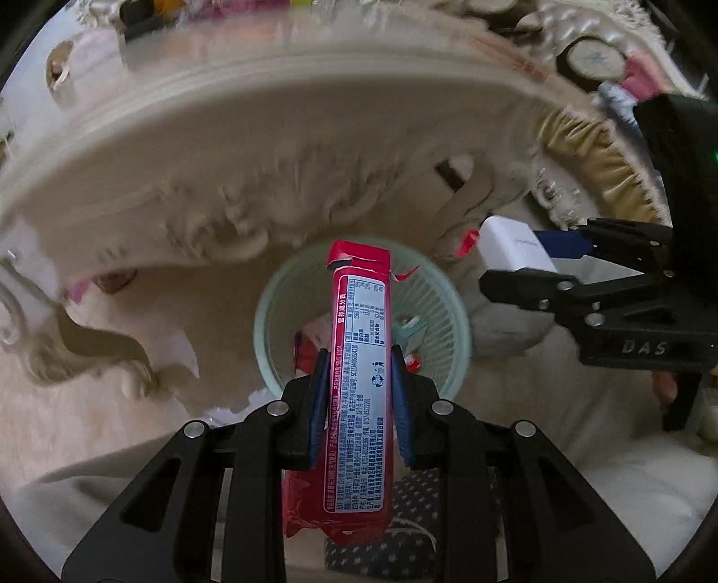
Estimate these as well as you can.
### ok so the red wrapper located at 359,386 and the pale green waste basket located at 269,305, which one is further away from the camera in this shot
the pale green waste basket

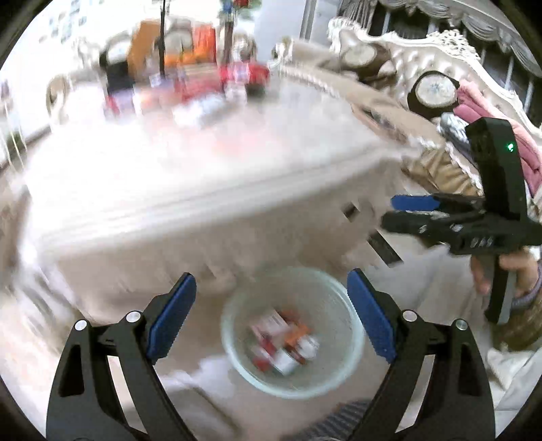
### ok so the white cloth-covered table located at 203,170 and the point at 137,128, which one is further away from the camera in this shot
the point at 137,128

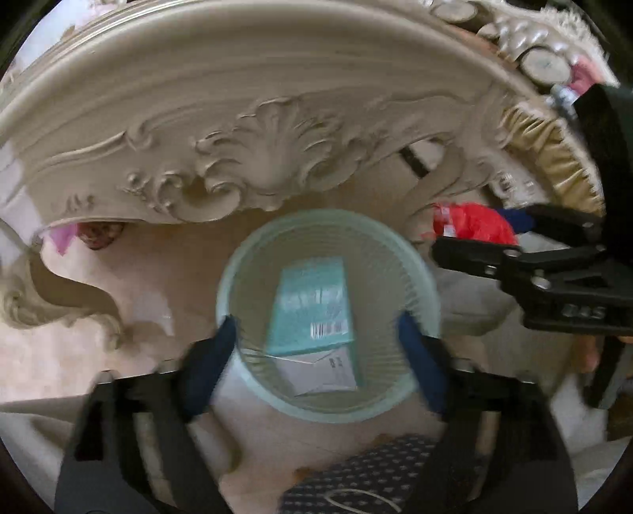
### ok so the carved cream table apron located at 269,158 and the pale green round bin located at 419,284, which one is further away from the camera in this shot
the pale green round bin

